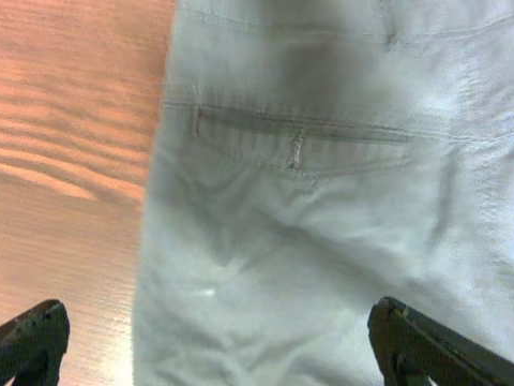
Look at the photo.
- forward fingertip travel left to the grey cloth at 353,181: 0.128 m
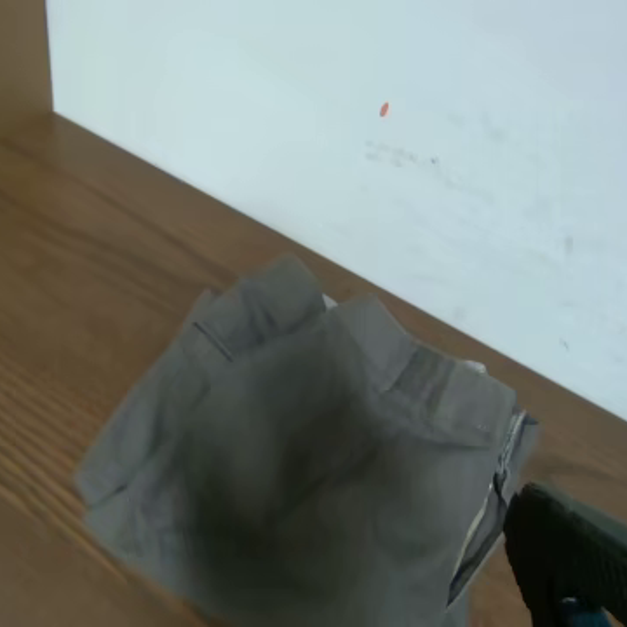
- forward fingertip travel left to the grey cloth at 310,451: 0.235 m
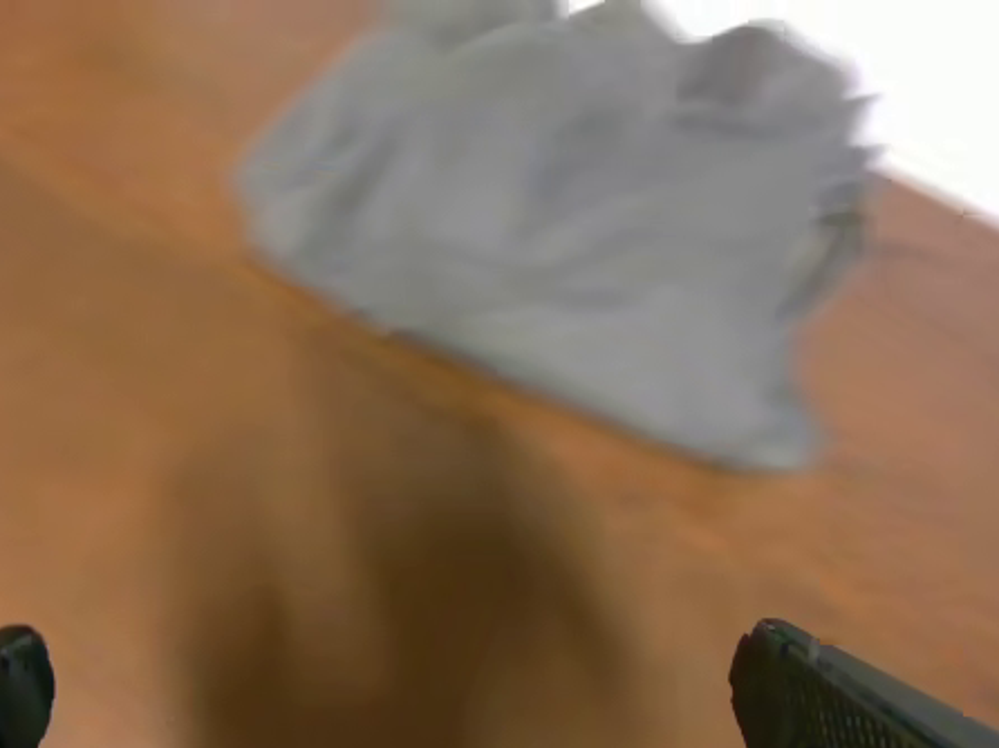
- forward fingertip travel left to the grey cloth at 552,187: 0.273 m
